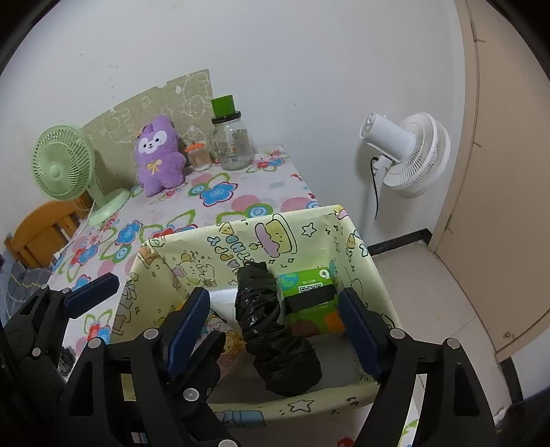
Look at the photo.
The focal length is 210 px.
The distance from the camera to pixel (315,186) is 75.1 centimetres.
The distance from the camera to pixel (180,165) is 49.9 centimetres.
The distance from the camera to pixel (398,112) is 58.6 centimetres.
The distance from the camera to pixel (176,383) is 6.4 centimetres.
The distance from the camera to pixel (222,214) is 37.3 centimetres.
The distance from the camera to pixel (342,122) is 60.4 centimetres.
